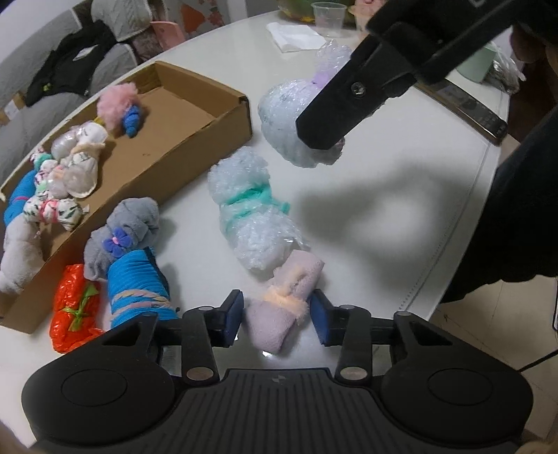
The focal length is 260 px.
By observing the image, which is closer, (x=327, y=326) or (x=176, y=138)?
(x=327, y=326)

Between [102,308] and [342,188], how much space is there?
0.219m

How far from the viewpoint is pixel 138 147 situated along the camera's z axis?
24.2 centimetres

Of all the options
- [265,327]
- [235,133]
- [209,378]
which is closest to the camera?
[209,378]

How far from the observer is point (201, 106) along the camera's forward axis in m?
0.258

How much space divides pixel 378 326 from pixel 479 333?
85.0 cm

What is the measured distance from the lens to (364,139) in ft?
0.741

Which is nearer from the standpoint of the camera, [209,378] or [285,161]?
[209,378]

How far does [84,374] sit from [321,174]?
0.686 ft

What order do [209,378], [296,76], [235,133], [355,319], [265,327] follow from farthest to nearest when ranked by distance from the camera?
1. [296,76]
2. [235,133]
3. [265,327]
4. [355,319]
5. [209,378]

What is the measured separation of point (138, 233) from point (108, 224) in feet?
0.083

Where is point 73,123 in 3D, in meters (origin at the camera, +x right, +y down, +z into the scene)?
(-0.279, -0.172, 0.238)

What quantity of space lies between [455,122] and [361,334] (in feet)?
1.006

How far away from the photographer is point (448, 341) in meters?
0.072

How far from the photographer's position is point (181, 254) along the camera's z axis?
0.620ft

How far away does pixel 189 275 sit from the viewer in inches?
7.15

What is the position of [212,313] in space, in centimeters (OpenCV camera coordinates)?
(-2.9, 2.8, 11.2)

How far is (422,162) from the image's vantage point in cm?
20.9

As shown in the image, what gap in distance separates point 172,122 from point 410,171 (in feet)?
0.847

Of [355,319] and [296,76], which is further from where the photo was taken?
[296,76]

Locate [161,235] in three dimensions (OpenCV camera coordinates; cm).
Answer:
(-9.6, -1.2, 19.9)

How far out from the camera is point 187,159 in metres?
0.196

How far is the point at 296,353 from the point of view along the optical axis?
158mm
